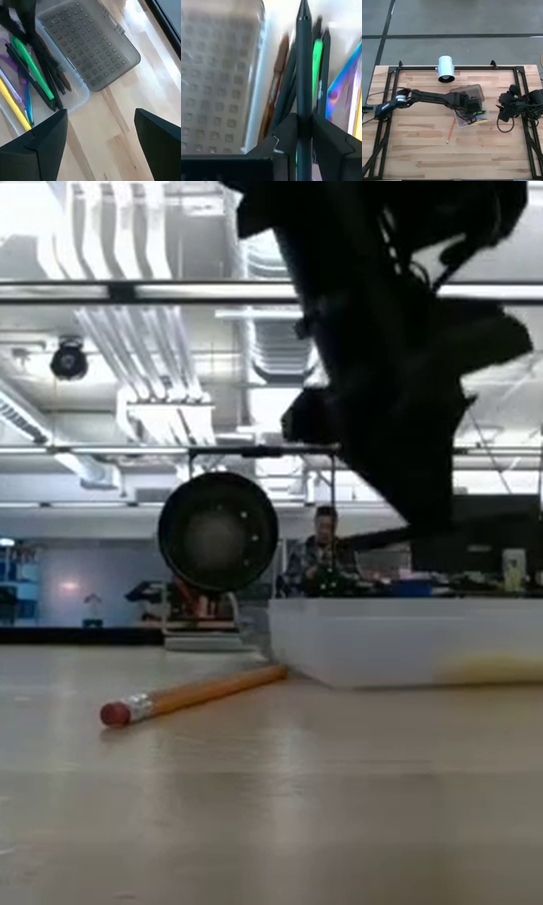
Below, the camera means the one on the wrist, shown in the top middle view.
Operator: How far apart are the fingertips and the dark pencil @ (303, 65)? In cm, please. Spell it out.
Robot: Four centimetres.
